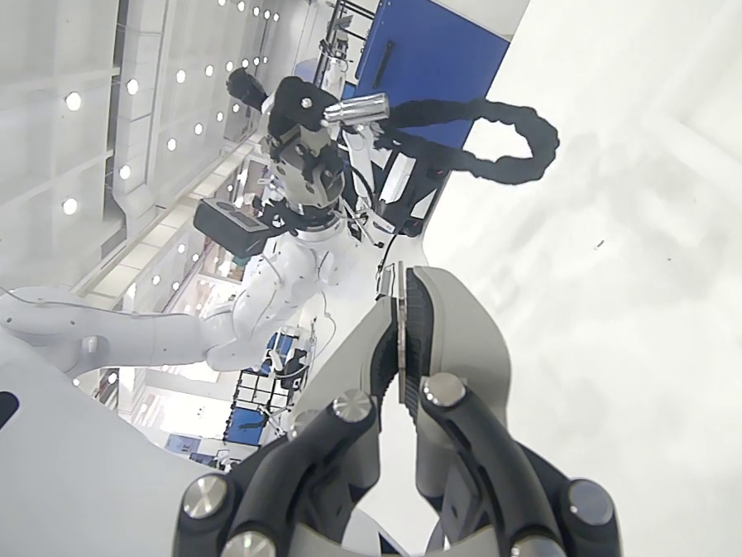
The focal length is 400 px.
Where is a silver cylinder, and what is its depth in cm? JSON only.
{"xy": [361, 109], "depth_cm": 32.1}
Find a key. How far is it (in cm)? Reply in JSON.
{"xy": [400, 307], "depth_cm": 11.9}
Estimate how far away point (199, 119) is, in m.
5.99
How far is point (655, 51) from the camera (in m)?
0.36
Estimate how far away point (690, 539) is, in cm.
21.9
